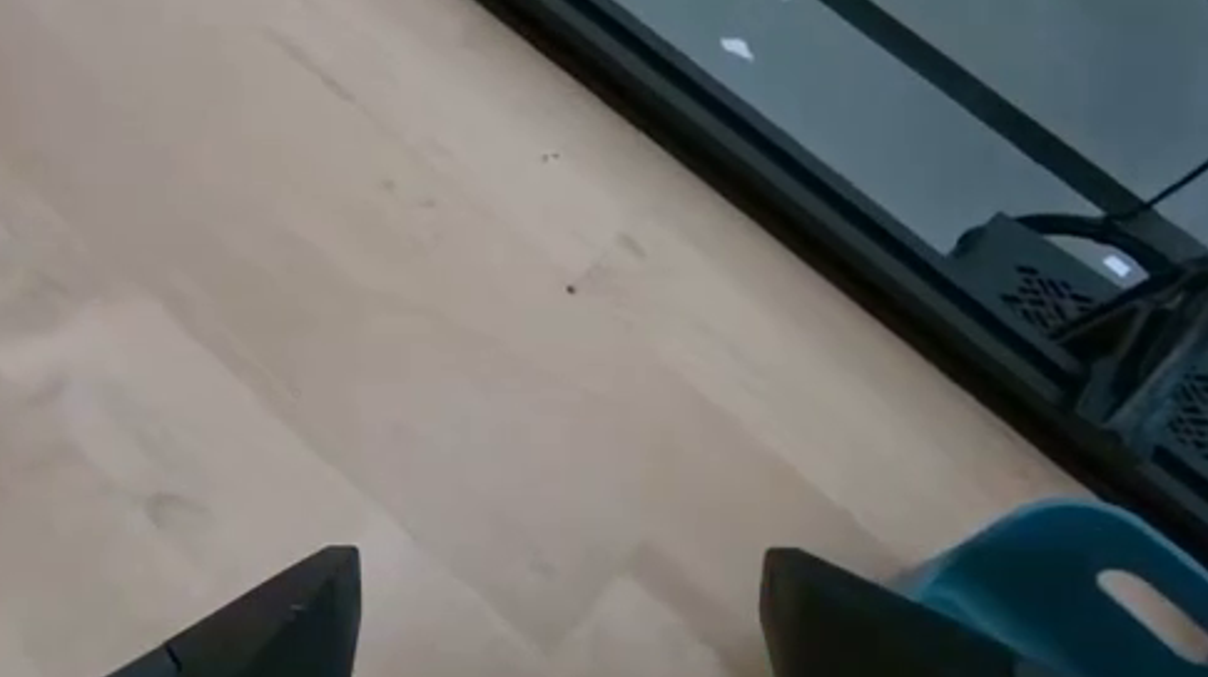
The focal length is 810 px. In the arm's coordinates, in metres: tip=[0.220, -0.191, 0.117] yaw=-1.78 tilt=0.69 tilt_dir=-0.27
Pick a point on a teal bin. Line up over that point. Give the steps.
Teal bin: pixel (1014, 583)
Going straight down, the gripper lands at: (499, 644)
Error right in the image ≈ 0.145 m
Error up in the image ≈ 0.016 m
Image right, in the arm's axes = (cos(yaw), sin(yaw)) = (cos(-1.78), sin(-1.78)) = (-0.208, -0.978)
Image up, in the arm's axes = (-sin(yaw), cos(yaw)) = (0.978, -0.208)
Move = error right × image right + error up × image up = 0.145 × (-0.208, -0.978) + 0.016 × (0.978, -0.208) = (-0.015, -0.145) m
New position = tip + move = (0.220, -0.191) + (-0.015, -0.145) = (0.205, -0.336) m
Distance to move = √((-0.015)² + (-0.145)²) = 0.146 m
Lined up before the move (within 0.02 m)? 0.146 ≥ 0.02, so no
